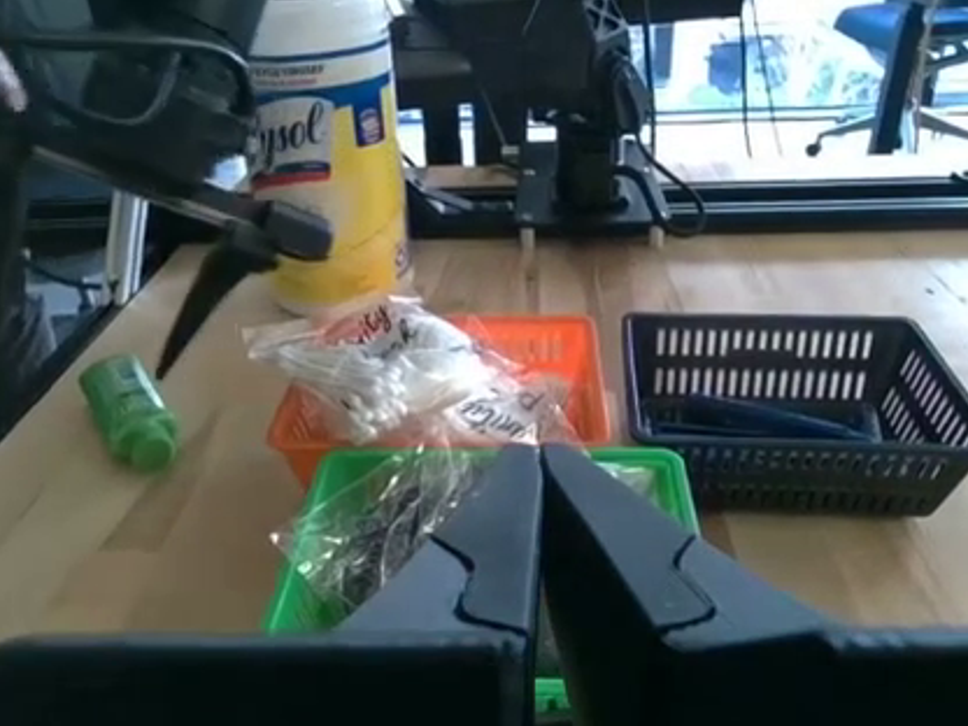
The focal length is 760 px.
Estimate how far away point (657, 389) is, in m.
0.434
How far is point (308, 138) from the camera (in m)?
0.468
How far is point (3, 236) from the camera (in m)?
0.323
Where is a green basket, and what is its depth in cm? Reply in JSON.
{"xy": [345, 471], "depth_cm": 32.1}
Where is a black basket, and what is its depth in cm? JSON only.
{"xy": [850, 371], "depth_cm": 41.5}
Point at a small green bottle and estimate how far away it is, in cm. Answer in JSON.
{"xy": [131, 417], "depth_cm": 41.2}
